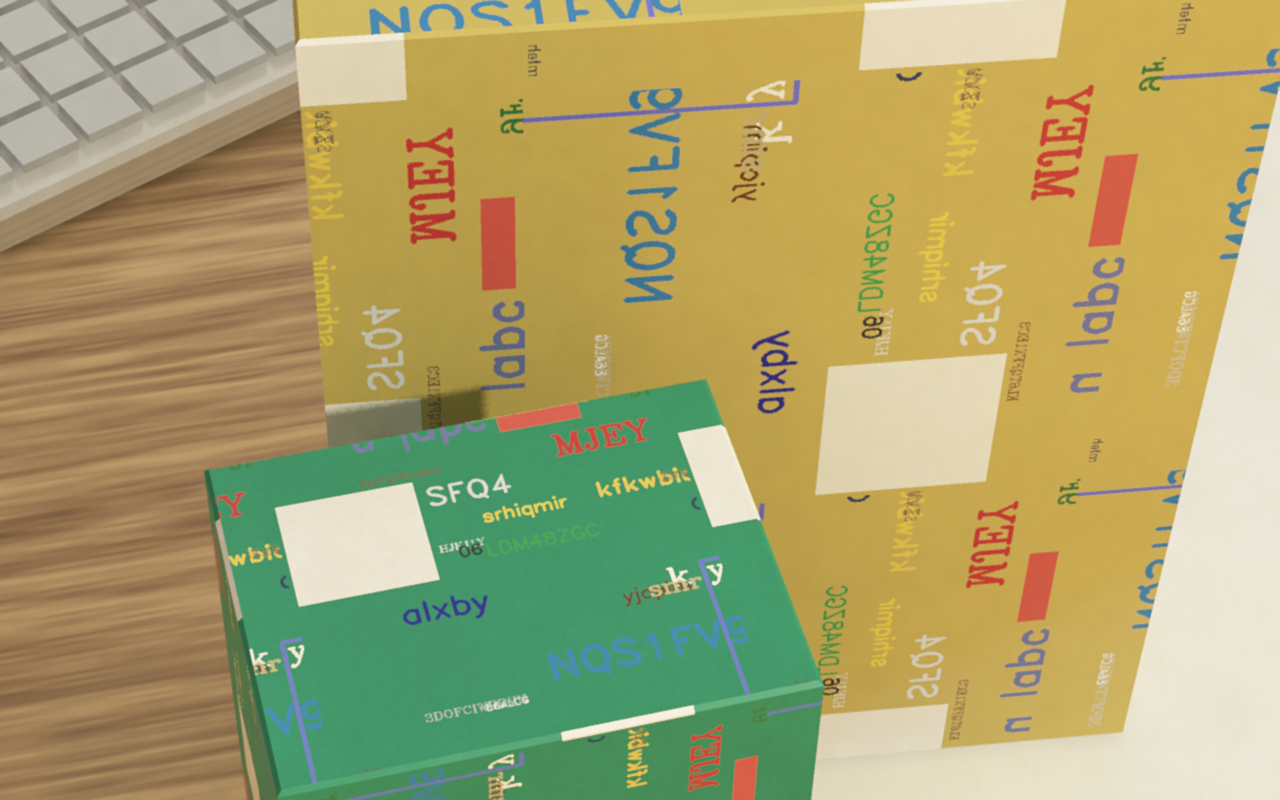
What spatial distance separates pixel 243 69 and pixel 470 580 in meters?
0.343

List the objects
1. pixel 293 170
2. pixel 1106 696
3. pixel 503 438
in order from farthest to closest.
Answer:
pixel 293 170 → pixel 1106 696 → pixel 503 438

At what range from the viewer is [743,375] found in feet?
1.834

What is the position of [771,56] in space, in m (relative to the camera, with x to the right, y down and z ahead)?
(0.022, -0.058, 0.501)

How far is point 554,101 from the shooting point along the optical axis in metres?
0.502

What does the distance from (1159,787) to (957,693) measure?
0.051m

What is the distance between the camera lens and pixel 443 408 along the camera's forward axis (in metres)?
0.556

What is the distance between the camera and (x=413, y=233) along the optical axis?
52.1 cm

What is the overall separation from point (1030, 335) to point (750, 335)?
0.054m

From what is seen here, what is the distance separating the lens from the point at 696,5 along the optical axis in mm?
494

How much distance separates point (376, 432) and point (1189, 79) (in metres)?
0.163

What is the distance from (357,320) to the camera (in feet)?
1.757

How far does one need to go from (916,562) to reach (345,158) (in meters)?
0.165

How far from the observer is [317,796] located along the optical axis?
0.446m

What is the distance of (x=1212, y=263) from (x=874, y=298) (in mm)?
64

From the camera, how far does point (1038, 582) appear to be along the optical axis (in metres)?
0.618

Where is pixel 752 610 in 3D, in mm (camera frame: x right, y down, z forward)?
(18, 33, 468)

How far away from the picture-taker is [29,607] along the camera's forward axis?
681 mm

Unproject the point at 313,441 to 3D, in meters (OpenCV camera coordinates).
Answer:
(-0.079, 0.010, 0.717)

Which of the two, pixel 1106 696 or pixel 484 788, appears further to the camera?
pixel 1106 696

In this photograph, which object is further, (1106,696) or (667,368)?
(1106,696)

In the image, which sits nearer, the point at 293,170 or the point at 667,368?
the point at 667,368

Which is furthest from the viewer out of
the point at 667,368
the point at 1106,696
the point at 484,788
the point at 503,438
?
the point at 1106,696
